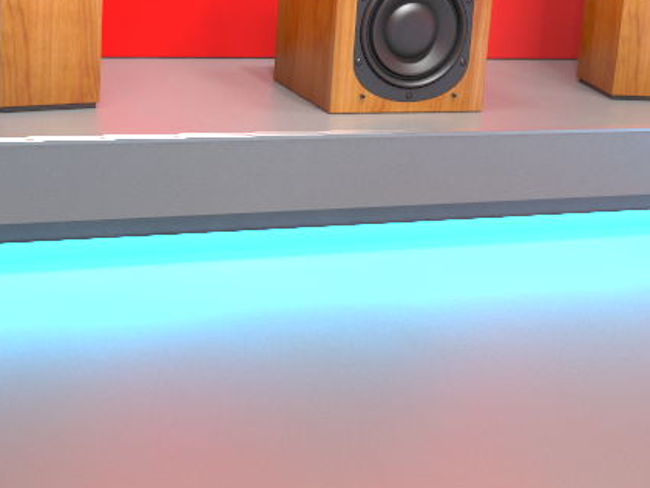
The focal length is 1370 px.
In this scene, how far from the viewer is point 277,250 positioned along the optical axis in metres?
2.76

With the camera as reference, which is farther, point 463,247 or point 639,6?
point 639,6

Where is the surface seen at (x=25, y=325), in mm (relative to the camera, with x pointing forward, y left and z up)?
(2298, 492, -132)

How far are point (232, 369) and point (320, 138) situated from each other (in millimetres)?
641

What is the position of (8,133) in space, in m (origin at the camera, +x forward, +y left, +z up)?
(2.49, 0.57, 0.20)

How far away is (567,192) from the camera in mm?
2911

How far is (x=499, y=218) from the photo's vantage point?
309 cm

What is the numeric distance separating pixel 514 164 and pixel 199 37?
3.01 ft

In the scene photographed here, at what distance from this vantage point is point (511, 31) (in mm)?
3642

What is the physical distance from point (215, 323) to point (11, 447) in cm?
55

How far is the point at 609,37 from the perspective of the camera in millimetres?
3228

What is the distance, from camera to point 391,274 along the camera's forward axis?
2666mm

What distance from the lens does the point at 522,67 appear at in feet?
11.7

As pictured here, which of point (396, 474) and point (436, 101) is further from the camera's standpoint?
point (436, 101)

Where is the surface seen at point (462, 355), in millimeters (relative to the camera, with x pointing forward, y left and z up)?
(2288, -230, -186)

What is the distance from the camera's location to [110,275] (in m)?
2.55

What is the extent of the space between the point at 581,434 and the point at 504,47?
1.82 meters

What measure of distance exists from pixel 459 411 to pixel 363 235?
0.87m

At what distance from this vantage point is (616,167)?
2.94 metres

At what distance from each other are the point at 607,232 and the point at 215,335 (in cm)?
111

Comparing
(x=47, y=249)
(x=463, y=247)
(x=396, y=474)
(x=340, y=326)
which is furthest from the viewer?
(x=463, y=247)

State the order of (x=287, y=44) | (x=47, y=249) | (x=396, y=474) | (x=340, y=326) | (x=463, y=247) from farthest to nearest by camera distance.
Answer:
(x=287, y=44)
(x=463, y=247)
(x=47, y=249)
(x=340, y=326)
(x=396, y=474)
